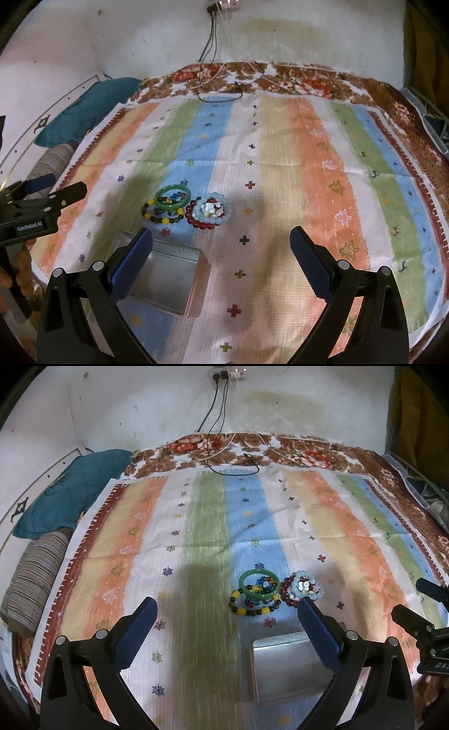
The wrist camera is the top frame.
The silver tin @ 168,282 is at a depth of 9 in.
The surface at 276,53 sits 27 in from the camera.
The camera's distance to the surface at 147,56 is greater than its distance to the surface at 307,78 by 6 in.
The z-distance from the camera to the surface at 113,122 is 26 in.
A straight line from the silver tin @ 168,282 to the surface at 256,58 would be 40 in long.
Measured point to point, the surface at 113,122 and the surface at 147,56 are 21 in apart.
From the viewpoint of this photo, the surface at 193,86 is 29 in away.
